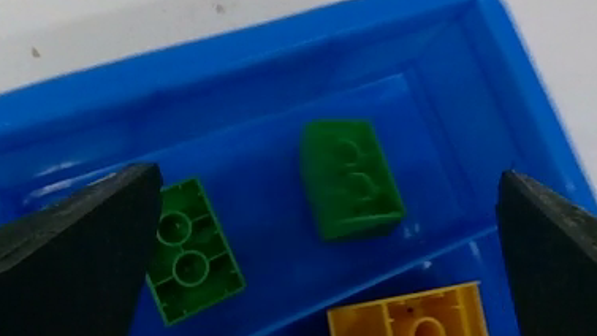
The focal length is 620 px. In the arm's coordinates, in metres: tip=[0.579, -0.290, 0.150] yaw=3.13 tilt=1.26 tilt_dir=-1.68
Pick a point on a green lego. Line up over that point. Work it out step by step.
Green lego: at (355, 200)
Spot straight below the gripper: (251, 255)
Offset right in the image ≈ 0.036 m
Offset up in the image ≈ 0.019 m
Image right, in the arm's axes = (cos(yaw), sin(yaw)) = (cos(3.13), sin(3.13)) = (-1.000, 0.012)
Image up, in the arm's axes = (-sin(yaw), cos(yaw)) = (-0.012, -1.000)
Move = offset right × image right + offset up × image up = 0.036 × (-1.000, 0.012) + 0.019 × (-0.012, -1.000) = (-0.036, -0.019) m
Target = tip + move = (0.579, -0.290) + (-0.036, -0.019) = (0.543, -0.309) m
Length of the move = √((-0.036)² + (-0.019)²) = 0.041 m
Lined up before the move (within 0.02 m)? 0.041 ≥ 0.02, so no
